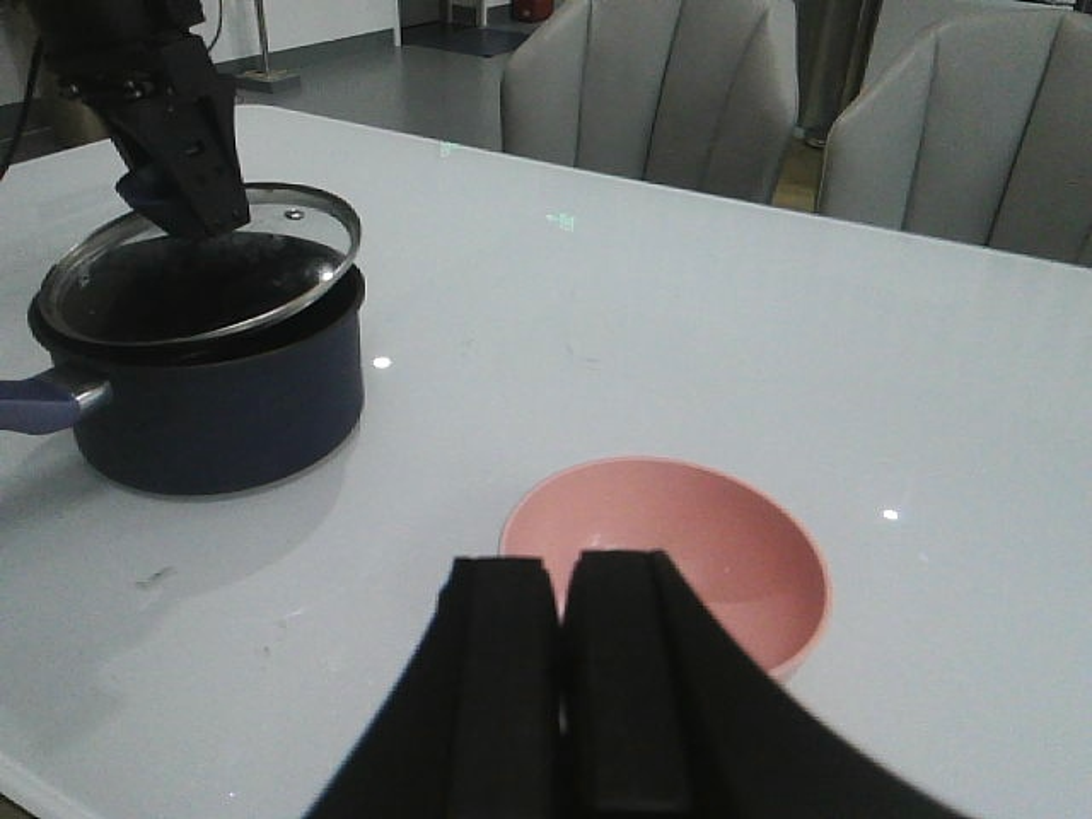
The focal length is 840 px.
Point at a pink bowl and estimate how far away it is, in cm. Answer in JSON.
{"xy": [744, 555], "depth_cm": 39.0}
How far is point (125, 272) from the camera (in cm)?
46.0
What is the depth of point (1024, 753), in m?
0.344
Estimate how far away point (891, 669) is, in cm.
37.8
